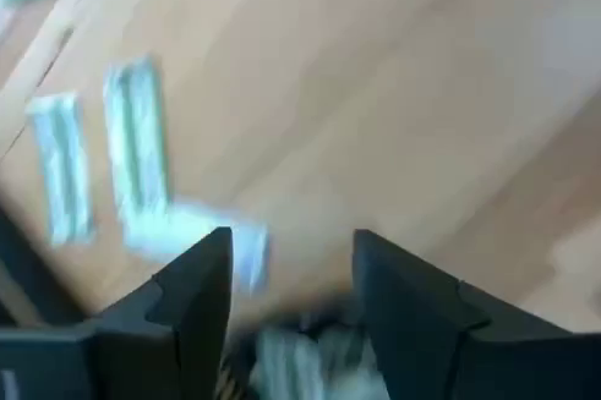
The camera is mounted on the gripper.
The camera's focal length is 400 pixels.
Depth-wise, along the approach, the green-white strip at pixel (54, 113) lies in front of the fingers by 6 inches.
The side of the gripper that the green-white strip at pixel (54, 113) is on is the left.
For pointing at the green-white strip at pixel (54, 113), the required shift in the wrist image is up.
